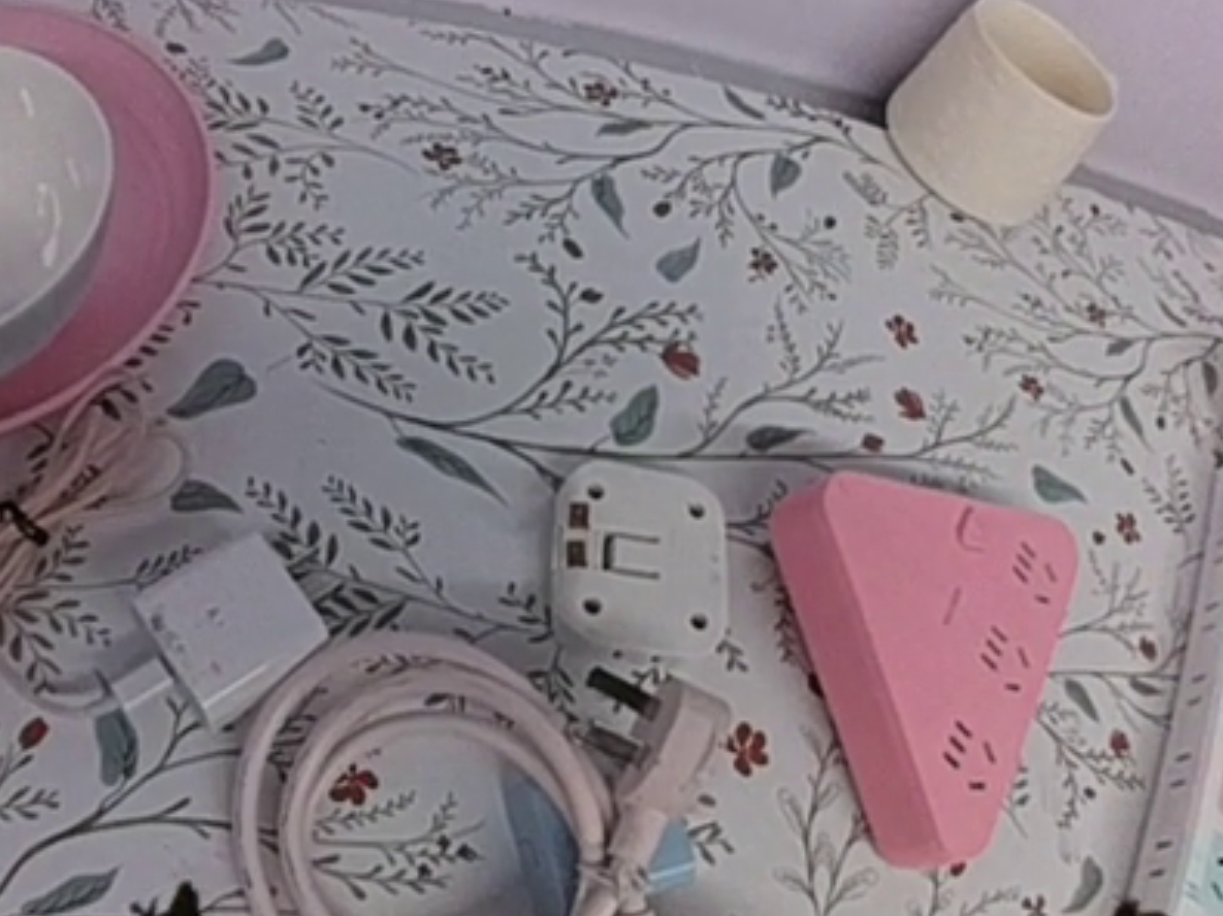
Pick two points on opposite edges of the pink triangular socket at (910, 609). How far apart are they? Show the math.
Physical size ≈ 11.1 cm
Edge pixels: (864, 811), (937, 494)
Apparent size = √((937 - 864)² + (811 - 494)²) = 325 px
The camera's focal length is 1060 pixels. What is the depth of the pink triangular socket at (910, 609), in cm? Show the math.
Distance = focal length × physical size / apparent size = 1060 × 11.1 / 325 = 36.2 cm
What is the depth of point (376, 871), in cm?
27.3
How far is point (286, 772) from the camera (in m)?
0.261
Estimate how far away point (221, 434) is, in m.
0.318
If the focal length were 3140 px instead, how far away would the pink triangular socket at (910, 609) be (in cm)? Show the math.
Distance = focal length × physical size / apparent size = 3140 × 11.1 / 325 = 107.2 cm
